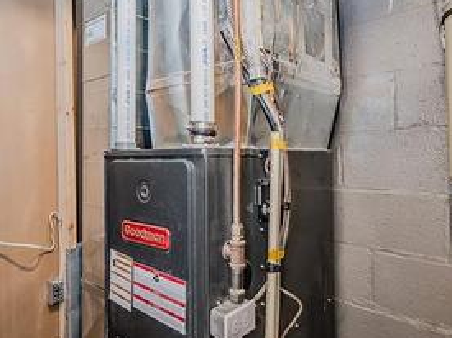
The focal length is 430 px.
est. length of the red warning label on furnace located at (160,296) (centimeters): 18.3
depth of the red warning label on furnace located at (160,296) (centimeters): 92.8
